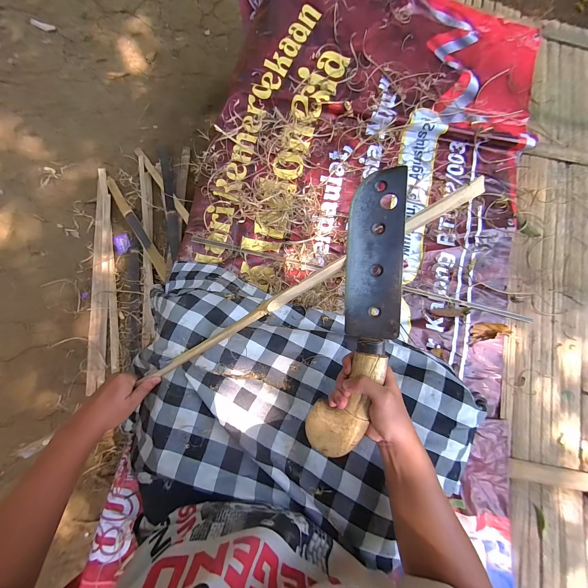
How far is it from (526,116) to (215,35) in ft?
4.58

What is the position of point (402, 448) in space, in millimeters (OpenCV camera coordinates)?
(127, 182, 293)

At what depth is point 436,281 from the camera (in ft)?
2.15

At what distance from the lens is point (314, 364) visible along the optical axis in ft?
1.42

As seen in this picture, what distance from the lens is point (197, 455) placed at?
14.64 inches

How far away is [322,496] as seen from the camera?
38.7 cm

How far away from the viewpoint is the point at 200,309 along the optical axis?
0.42 m

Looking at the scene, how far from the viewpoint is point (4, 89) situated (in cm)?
107.6

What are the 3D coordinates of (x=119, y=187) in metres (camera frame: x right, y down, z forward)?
(-0.739, -0.451, 1.053)

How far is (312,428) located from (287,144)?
682mm

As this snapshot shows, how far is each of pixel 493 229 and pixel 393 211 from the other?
1.820 feet

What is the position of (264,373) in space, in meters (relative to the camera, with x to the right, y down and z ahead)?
(-0.050, 0.135, 0.423)

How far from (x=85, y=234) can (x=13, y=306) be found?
41.9 centimetres

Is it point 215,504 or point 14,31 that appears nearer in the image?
point 215,504

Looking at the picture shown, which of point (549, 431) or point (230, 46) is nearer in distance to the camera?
point (549, 431)

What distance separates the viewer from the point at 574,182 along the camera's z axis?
73.1cm

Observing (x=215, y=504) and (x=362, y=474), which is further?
(x=362, y=474)

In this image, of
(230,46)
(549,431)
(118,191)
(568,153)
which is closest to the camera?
(549,431)

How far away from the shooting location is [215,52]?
1219 mm

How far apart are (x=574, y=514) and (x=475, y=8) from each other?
143.2cm

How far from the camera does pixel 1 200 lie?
1.03m

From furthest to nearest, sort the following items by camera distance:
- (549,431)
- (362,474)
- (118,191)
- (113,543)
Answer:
1. (118,191)
2. (549,431)
3. (113,543)
4. (362,474)

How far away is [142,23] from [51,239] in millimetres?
1109
